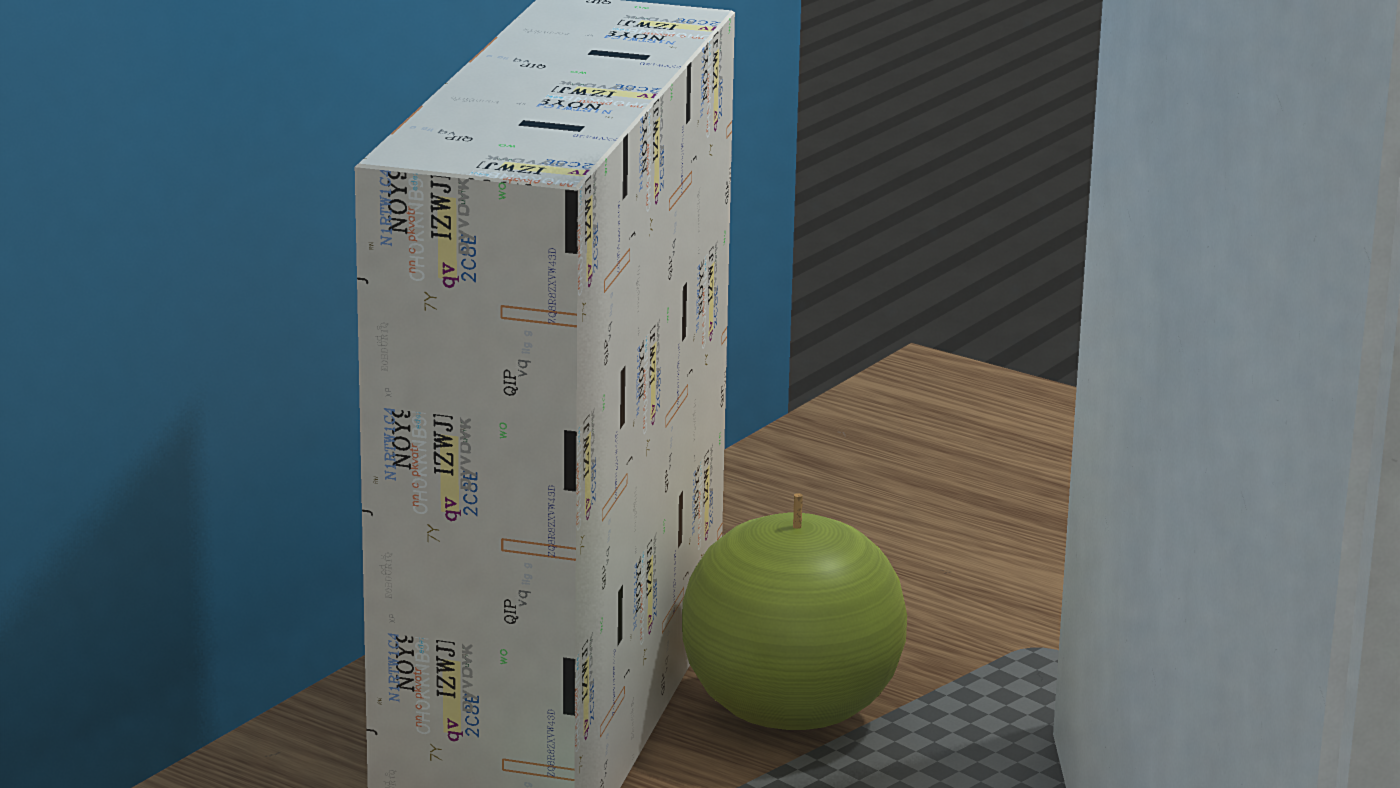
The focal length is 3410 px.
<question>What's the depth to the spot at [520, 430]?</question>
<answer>approximately 34.8 in</answer>
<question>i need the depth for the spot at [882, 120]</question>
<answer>approximately 144.4 in</answer>
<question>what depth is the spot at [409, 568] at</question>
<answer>approximately 35.7 in</answer>
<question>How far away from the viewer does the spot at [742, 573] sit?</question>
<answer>approximately 38.6 in</answer>
